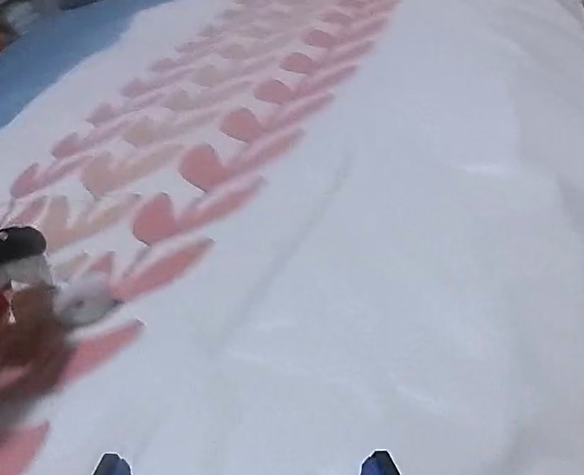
1. Who's farther from the camera here, the spot at (357,135) or the spot at (408,369)?
(A) the spot at (408,369) (B) the spot at (357,135)
B
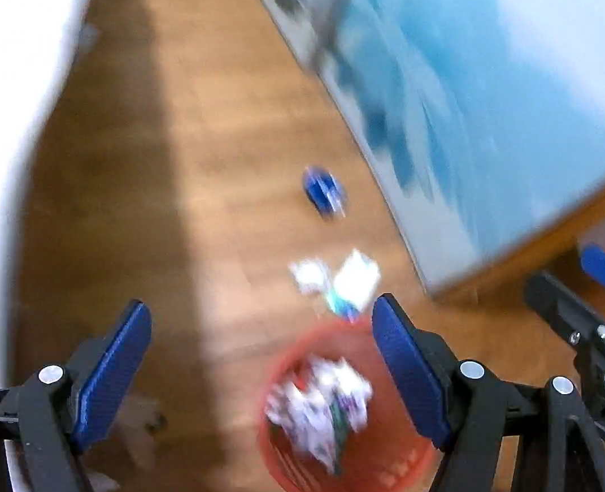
2. Who's farther from the camera here, the spot at (217,397) or the spot at (157,151)?
(A) the spot at (157,151) (B) the spot at (217,397)
A
